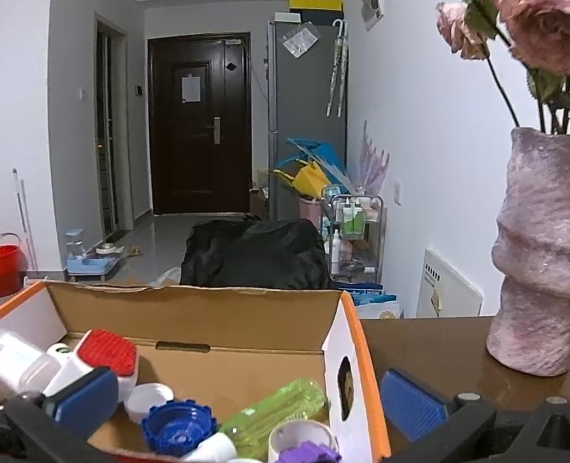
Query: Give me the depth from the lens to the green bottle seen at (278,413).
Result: 0.27m
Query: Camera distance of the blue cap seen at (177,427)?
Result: 0.25m
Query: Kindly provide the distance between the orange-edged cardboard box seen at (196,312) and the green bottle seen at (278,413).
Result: 0.16m
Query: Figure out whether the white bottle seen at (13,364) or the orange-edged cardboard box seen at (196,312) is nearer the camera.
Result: the white bottle
